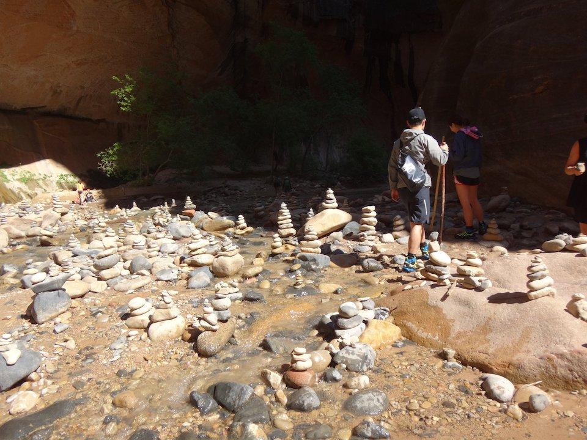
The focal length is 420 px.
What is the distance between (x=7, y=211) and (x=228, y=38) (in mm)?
10591

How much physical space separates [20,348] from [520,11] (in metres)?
8.91

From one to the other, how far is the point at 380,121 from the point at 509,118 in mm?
13615

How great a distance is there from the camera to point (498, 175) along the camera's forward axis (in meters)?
7.73

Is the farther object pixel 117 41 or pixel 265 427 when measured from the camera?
pixel 117 41

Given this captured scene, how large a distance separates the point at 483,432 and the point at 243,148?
511 inches

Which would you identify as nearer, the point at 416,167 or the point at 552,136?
the point at 416,167

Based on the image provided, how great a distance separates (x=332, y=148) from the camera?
707 inches

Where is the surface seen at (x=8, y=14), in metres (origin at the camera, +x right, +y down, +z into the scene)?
(-8.92, -6.42, 13.13)

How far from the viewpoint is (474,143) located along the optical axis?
5.80m

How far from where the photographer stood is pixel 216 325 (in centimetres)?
378

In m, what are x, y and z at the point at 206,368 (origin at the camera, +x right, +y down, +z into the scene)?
(-0.71, 1.21, 3.40)

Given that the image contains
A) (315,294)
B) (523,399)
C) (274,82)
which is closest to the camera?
(523,399)

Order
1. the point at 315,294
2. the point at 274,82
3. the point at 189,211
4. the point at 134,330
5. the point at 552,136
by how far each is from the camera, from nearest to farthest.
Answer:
the point at 134,330 → the point at 315,294 → the point at 552,136 → the point at 189,211 → the point at 274,82

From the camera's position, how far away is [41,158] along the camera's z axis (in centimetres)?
1452

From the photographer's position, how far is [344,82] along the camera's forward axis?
1551 centimetres

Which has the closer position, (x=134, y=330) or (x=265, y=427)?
(x=265, y=427)

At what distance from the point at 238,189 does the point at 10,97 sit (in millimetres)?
8490

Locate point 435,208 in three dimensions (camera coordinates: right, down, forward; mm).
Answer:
(1821, -153, 5402)

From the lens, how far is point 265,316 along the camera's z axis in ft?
13.9

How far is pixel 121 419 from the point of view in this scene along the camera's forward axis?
9.32 ft

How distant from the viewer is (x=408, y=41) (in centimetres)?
1900

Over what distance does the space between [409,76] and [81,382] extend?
63.2 ft
